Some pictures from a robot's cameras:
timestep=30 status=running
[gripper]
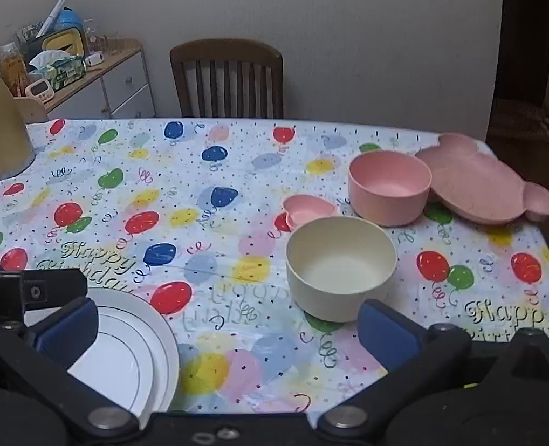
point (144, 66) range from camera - 135 cm
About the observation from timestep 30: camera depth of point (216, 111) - 143 cm
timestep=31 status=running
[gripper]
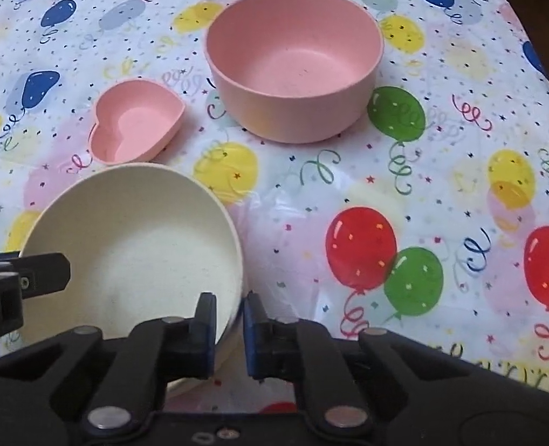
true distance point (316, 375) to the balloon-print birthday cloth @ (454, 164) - 21 cm
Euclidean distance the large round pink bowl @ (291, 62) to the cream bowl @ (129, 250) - 18 cm
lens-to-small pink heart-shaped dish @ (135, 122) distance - 27 cm
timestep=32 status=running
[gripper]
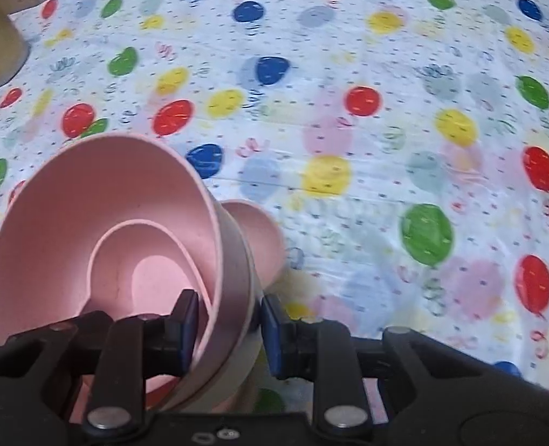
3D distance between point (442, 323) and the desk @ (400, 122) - 19 cm
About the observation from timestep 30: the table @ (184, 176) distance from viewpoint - 61 cm
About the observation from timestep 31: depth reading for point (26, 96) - 29 cm
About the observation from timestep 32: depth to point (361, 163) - 35 cm
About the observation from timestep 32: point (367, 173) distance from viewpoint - 34 cm
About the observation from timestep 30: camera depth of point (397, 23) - 116 cm
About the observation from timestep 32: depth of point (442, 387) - 7 cm
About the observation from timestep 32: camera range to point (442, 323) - 27 cm
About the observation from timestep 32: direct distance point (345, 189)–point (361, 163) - 3 cm
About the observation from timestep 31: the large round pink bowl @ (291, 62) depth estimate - 28 cm
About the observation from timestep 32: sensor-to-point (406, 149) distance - 35 cm
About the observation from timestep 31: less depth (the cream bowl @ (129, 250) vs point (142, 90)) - the cream bowl @ (129, 250)
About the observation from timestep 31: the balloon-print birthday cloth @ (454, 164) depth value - 24 cm
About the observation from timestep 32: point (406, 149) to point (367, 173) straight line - 5 cm
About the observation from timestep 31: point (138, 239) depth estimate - 19 cm
